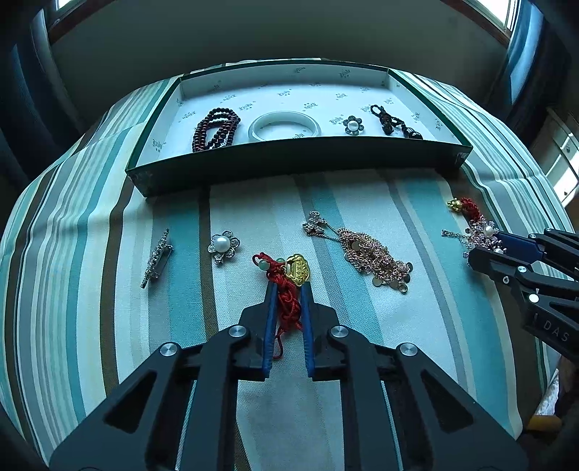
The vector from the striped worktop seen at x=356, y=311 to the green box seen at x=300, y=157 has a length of 5 inches.
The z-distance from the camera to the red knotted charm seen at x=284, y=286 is 5 inches.
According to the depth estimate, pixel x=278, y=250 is 6 inches from the camera.
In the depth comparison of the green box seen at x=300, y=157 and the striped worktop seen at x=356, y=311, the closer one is the striped worktop.
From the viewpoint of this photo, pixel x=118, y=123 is 11 inches away.
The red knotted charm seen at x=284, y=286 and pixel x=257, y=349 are 2 inches apart.
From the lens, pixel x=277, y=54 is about 22 inches away.
